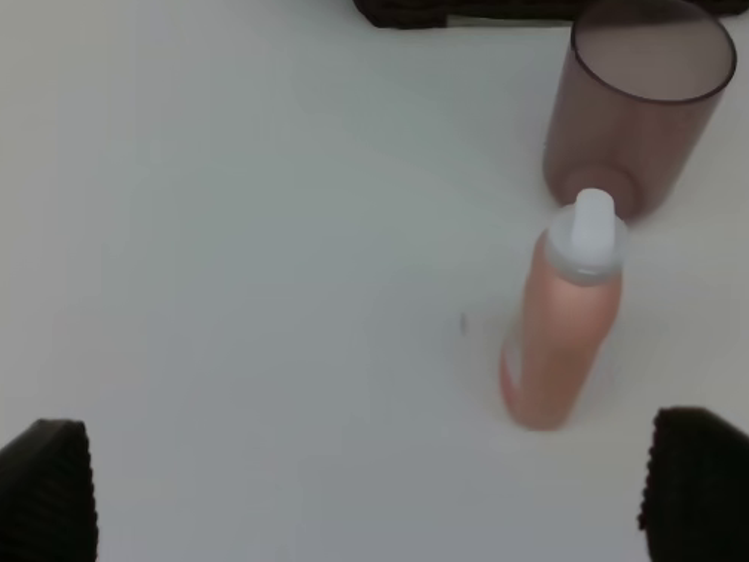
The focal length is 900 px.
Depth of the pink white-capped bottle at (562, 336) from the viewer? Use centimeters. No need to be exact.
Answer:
about 33 cm
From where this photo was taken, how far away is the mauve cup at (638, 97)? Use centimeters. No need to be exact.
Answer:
about 37 cm
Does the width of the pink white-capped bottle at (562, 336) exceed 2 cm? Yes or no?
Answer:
yes
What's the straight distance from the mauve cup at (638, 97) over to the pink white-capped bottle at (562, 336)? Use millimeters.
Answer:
about 110 mm
